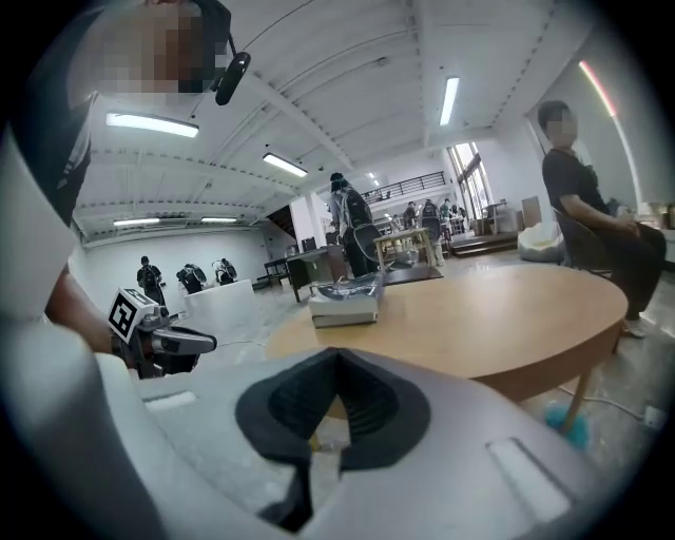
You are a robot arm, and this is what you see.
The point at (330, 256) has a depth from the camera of 2.22 m.
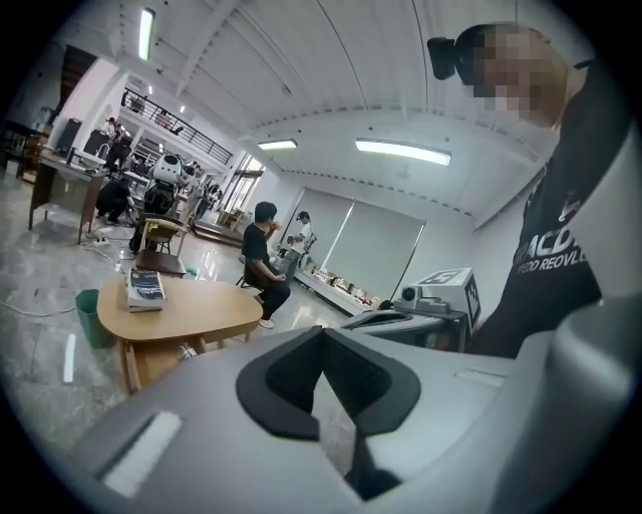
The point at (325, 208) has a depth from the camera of 4.14 m.
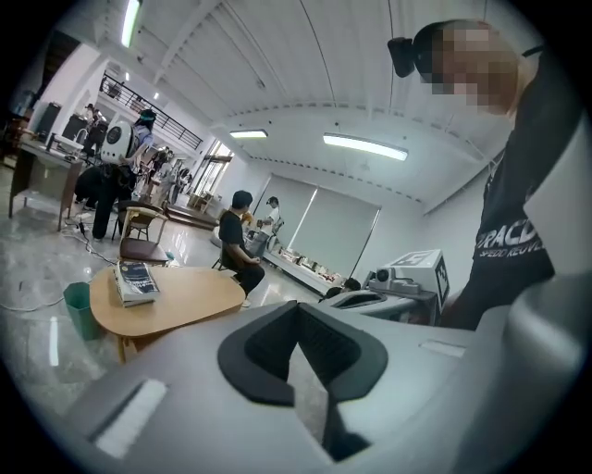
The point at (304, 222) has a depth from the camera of 3.87 m.
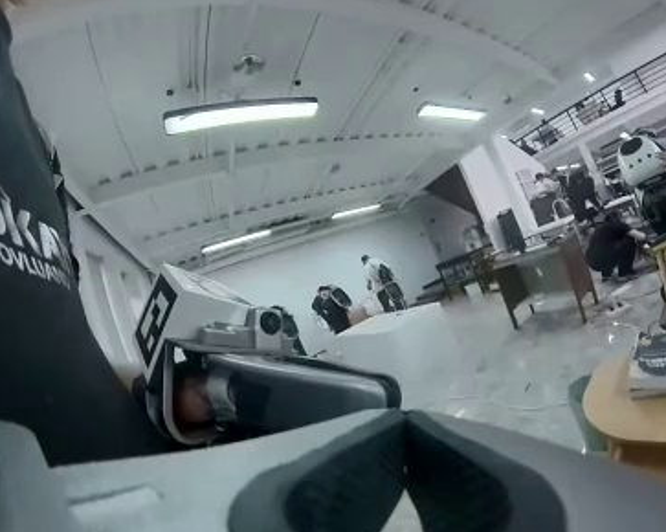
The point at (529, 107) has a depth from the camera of 3.21 m.
